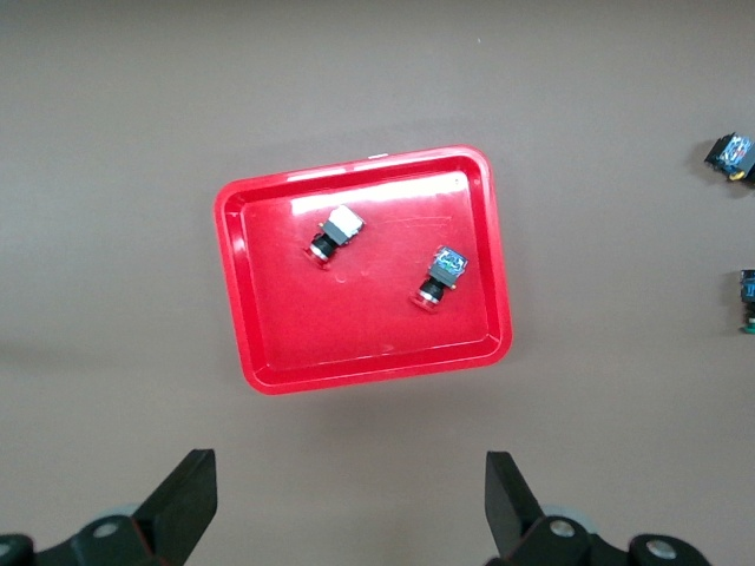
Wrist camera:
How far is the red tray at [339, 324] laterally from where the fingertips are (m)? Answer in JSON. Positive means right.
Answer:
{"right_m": -0.044}
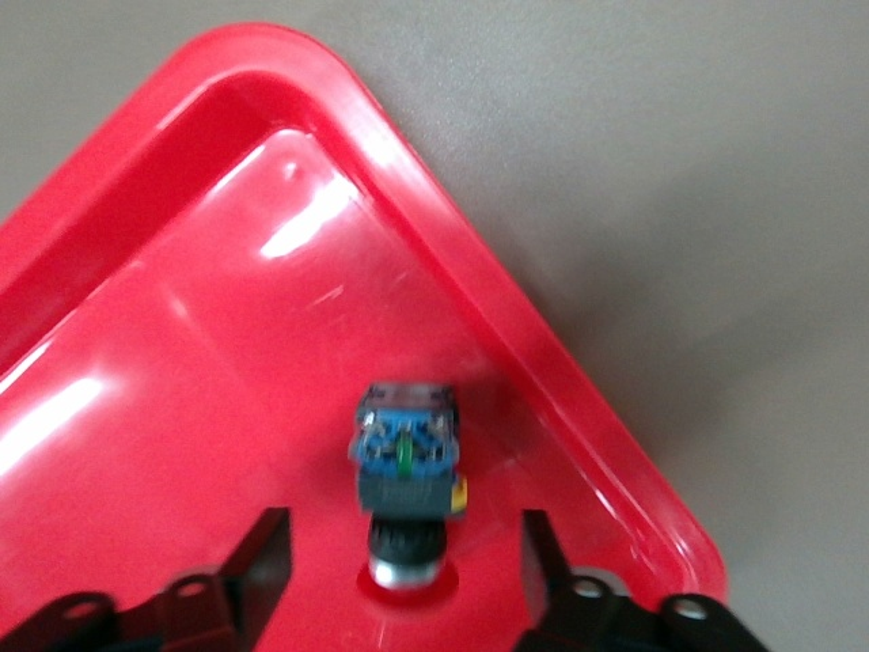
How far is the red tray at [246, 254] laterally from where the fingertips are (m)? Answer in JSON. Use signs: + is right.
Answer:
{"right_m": -0.059}
